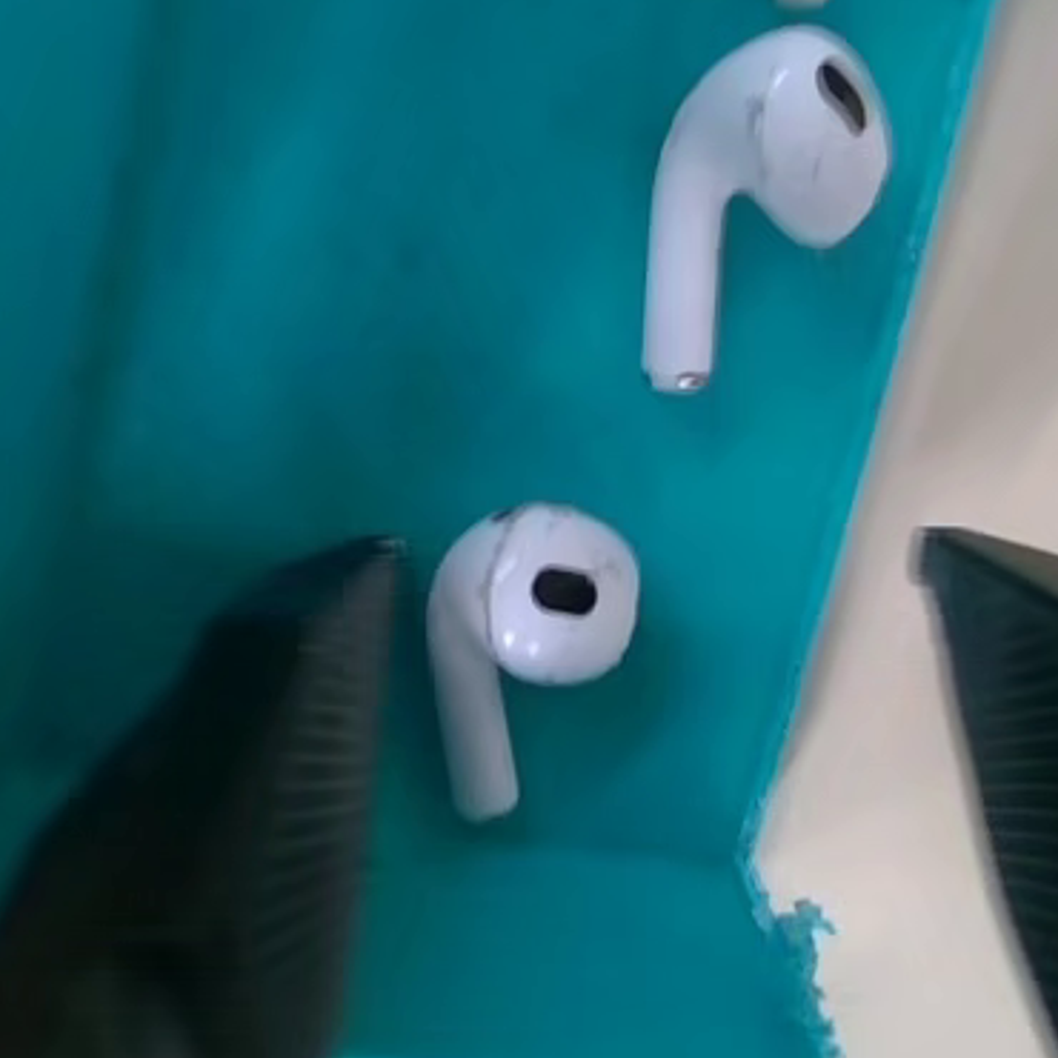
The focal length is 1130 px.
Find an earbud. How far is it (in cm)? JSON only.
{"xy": [533, 599], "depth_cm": 10.2}
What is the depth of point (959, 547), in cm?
9.3
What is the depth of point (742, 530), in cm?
11.8
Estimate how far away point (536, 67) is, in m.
0.103
